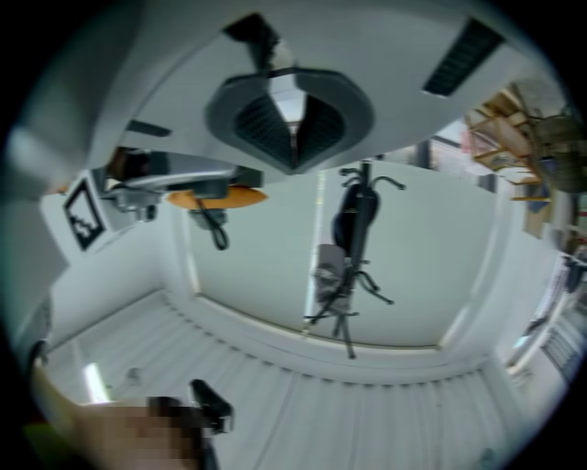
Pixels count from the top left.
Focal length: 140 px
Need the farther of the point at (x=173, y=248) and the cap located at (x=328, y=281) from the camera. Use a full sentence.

Comparing how far the point at (x=173, y=248) and the cap located at (x=328, y=281) are from the camera, the farther is the point at (x=173, y=248).

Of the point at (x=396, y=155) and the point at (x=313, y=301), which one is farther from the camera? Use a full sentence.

For the point at (x=313, y=301) versus the point at (x=396, y=155), the deeper object is the point at (x=313, y=301).

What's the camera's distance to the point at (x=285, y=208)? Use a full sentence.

The camera's distance to the point at (x=285, y=208) comes out to 3.8 ft.

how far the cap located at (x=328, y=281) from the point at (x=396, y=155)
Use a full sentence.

Going straight from the cap located at (x=328, y=281) to the point at (x=396, y=155) covers 3.9 ft.

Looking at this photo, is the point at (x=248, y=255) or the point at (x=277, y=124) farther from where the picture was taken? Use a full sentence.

Seen from the camera, of the point at (x=248, y=255) and the point at (x=277, y=124) the further one is the point at (x=248, y=255).

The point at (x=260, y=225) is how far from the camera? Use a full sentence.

The camera sees the point at (x=260, y=225) at a depth of 4.1 ft.

